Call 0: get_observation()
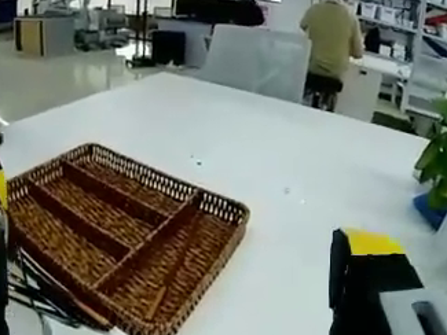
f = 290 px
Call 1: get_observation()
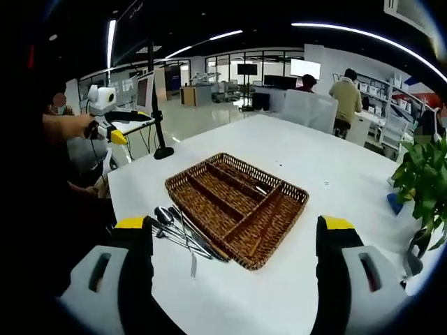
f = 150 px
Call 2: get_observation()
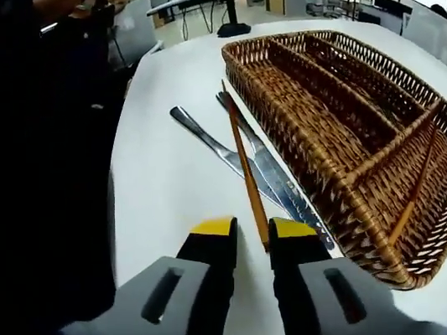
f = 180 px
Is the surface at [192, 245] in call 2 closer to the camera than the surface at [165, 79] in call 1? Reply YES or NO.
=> YES.
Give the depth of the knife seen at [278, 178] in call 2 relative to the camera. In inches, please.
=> Approximately 5.9 inches.
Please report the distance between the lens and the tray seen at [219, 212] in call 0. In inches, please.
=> Approximately 19.1 inches.
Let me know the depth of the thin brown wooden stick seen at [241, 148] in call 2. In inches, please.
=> Approximately 6.9 inches.
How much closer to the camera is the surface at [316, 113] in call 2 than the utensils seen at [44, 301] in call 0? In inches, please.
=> 4.6 inches.
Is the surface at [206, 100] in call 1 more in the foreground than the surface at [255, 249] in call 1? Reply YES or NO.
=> NO.
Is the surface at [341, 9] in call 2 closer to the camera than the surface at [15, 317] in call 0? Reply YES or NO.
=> NO.
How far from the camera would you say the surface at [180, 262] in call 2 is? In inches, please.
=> Approximately 2.8 inches.
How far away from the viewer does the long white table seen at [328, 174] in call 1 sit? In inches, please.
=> Approximately 19.7 inches.
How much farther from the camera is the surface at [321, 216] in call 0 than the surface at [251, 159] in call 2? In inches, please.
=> 14.5 inches.
